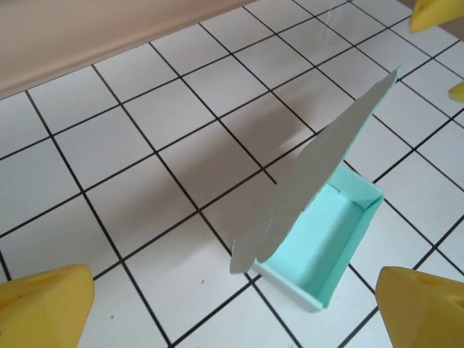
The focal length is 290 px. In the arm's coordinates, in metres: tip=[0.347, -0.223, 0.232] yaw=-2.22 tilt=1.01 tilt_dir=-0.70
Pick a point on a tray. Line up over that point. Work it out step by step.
Tray: at (327, 243)
Going straight down, the gripper lands at: (215, 325)
Error right in the picture: about 0.126 m
Error up in the picture: about 0.086 m
Picture right, in the arm's axes = (cos(yaw), sin(yaw)) = (cos(-2.22), sin(-2.22)) = (-0.605, -0.797)
Picture up, in the arm's axes = (-sin(yaw), cos(yaw)) = (0.797, -0.605)
Move = error right * picture right + error up * picture up = 0.126 * (-0.605, -0.797) + 0.086 * (0.797, -0.605) = (-0.008, -0.152) m
New position = tip + move = (0.347, -0.223) + (-0.008, -0.152) = (0.339, -0.375) m
Length of the move = sqrt((-0.008)^2 + (-0.152)^2) = 0.152 m
Already lined up (within 0.02 m)? 0.152 >= 0.02, so no
